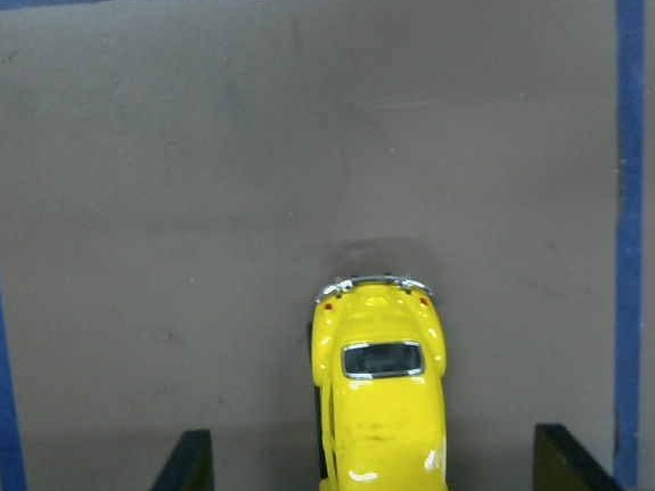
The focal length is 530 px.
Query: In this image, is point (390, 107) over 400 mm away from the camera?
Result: no
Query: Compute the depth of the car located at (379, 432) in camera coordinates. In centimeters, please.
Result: 16.3 cm
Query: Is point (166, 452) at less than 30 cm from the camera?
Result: yes
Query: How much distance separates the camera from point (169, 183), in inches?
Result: 7.6 in
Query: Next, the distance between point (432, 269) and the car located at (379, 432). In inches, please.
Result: 2.5 in
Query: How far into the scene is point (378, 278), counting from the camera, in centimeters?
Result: 19.5 cm
